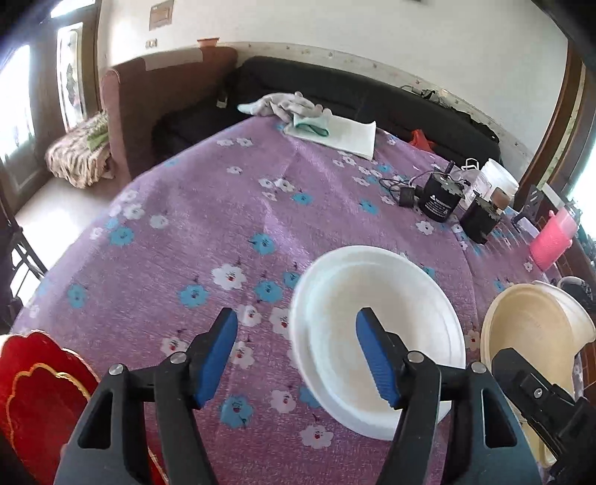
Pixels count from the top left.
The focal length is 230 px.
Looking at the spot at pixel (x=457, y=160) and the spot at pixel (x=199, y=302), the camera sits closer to the spot at pixel (x=199, y=302).
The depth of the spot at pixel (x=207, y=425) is 0.106 m.
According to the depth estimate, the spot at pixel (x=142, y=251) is 0.173 m from the camera.
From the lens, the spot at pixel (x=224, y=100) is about 1.185 m away.
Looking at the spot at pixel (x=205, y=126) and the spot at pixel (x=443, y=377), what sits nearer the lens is the spot at pixel (x=443, y=377).
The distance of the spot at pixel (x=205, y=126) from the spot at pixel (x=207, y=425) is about 1.223 m.
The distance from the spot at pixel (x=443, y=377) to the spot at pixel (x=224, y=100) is 1.601 m.
